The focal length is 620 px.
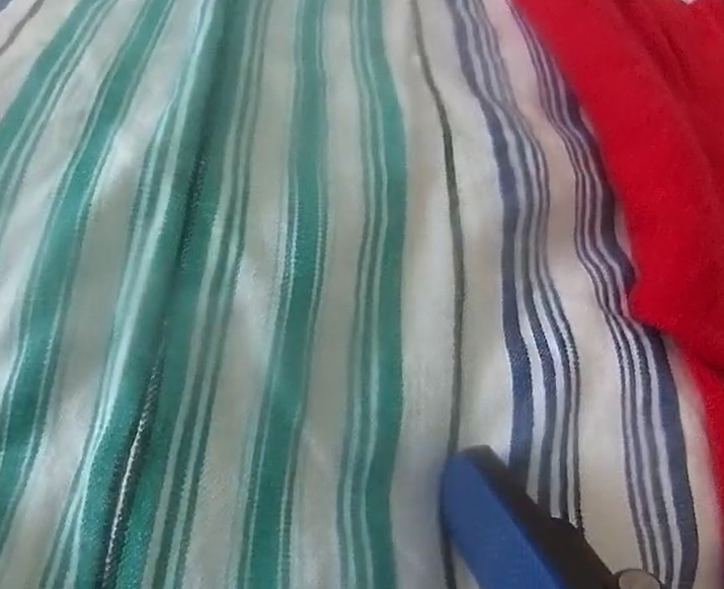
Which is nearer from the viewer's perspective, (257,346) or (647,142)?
(257,346)

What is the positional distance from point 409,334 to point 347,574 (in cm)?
4.6

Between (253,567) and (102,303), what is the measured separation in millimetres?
50

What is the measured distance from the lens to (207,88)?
0.458ft

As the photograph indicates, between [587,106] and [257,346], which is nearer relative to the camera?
[257,346]

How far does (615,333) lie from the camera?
0.139 meters

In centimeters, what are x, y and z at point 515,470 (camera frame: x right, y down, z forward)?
(3.0, 3.2, 11.0)

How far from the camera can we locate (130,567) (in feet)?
0.268

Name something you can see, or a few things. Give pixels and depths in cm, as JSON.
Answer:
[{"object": "striped bedspread", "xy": [87, 109], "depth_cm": 12.3}]

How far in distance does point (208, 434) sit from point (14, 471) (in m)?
0.031

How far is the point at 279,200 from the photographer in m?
0.127

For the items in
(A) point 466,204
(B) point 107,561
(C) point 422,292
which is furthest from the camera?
(A) point 466,204

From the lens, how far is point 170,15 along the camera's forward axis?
0.159 metres

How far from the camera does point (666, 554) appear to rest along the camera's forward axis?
10.9 cm

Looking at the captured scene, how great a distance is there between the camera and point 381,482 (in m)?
0.102

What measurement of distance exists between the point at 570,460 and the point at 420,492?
33 millimetres

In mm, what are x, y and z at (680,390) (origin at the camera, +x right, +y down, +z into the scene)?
(78, 22, 135)

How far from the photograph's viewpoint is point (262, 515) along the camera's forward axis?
0.093 meters
